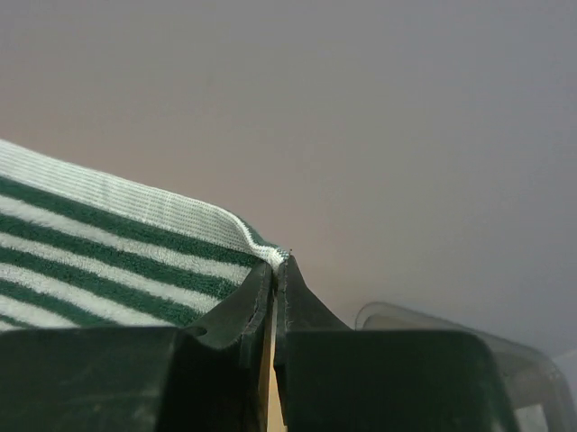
Quick one: depth of the spot at x=376, y=118? Reply in plain English.
=> It's 322 millimetres away.
Quick one: depth of the spot at x=499, y=249? Reply in plain English.
=> It's 366 millimetres away.
Quick one: depth of the spot at x=422, y=166? Reply in plain English.
=> It's 338 millimetres away.
Quick one: depth of the spot at x=321, y=245? Reply in plain English.
=> It's 416 millimetres away.
Quick one: depth of the spot at x=211, y=239? Reply in plain English.
=> It's 165 millimetres away.
